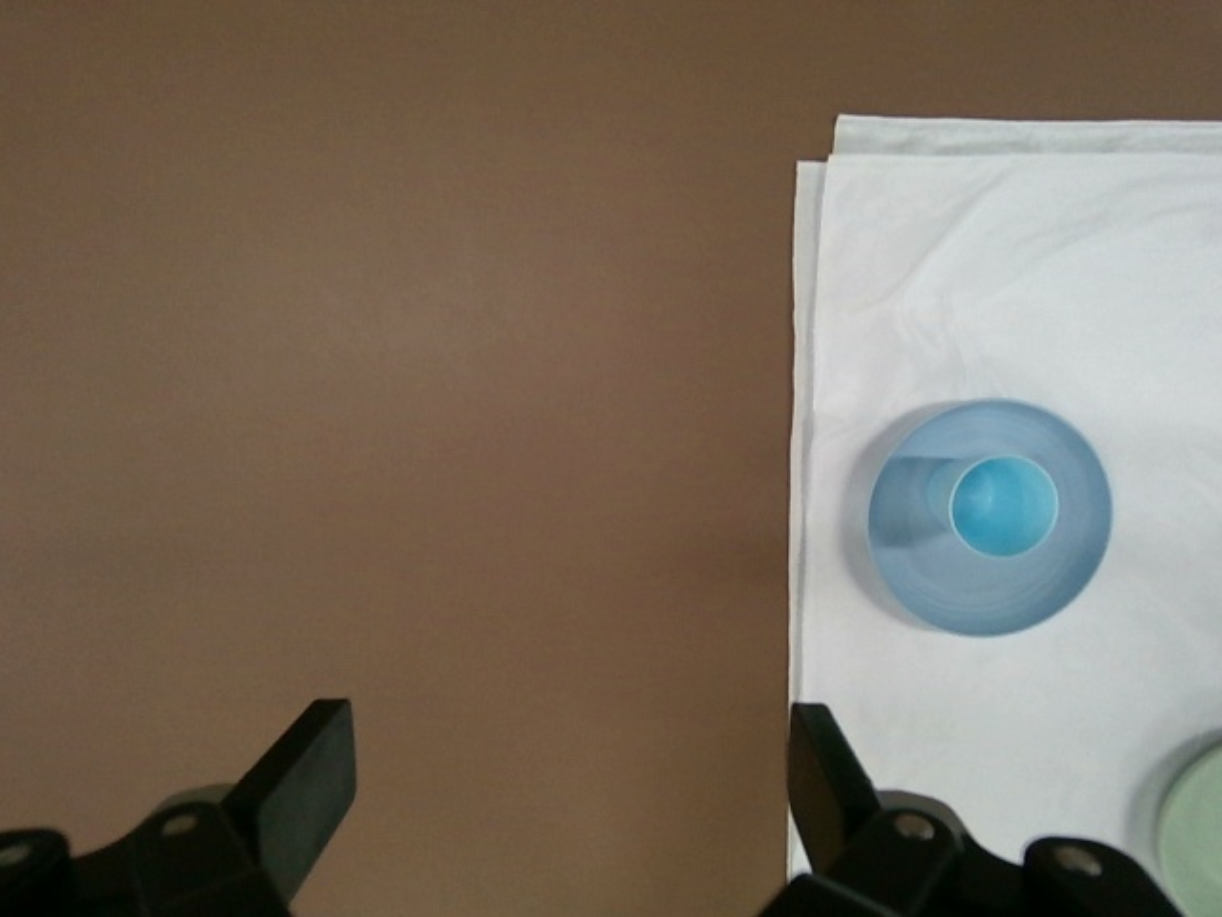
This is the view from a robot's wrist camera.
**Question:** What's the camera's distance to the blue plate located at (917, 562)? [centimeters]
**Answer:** 62.0 cm

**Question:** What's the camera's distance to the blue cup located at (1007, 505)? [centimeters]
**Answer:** 58.7 cm

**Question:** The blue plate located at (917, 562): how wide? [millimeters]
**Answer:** 210 mm

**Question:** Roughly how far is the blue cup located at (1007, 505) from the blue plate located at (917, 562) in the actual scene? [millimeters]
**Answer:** 84 mm

